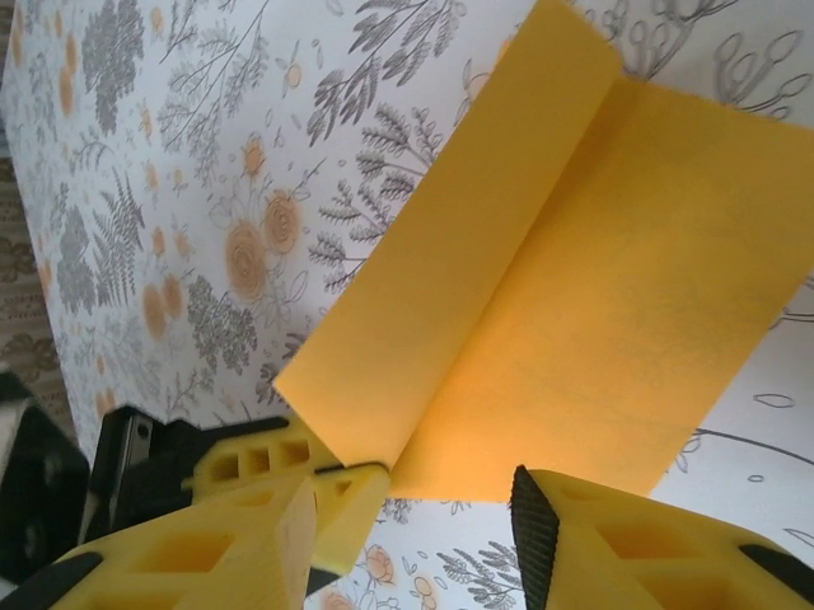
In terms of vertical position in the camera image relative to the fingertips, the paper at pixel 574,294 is further up.
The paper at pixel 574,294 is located 6.9 cm from the end effector's fingertips.
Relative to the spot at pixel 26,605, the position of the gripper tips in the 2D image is higher.
